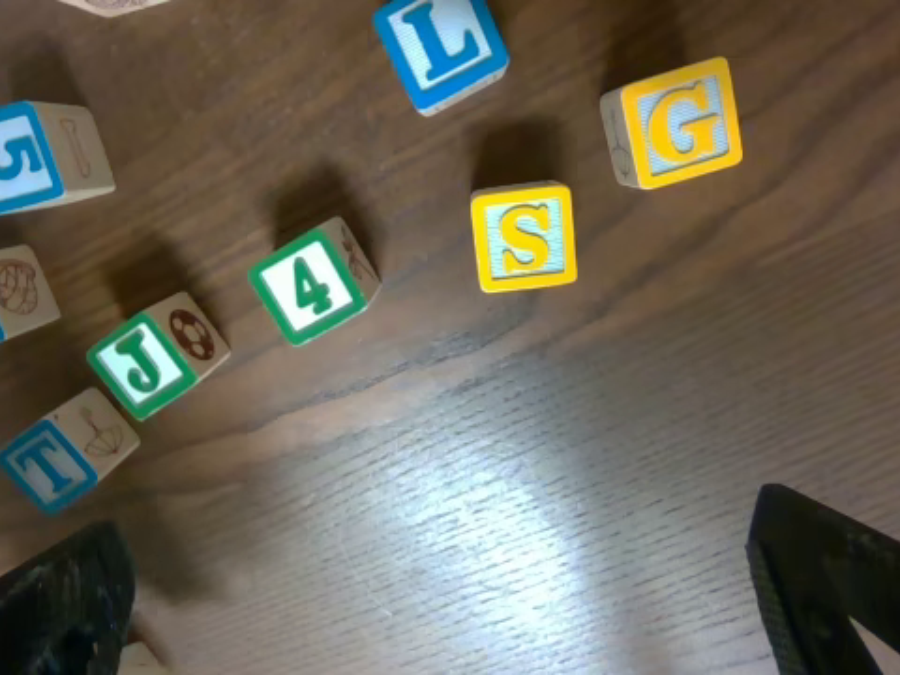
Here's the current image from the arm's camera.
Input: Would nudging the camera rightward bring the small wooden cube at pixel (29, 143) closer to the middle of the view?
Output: no
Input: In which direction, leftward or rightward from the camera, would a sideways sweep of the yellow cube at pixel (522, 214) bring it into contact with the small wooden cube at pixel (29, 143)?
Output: leftward
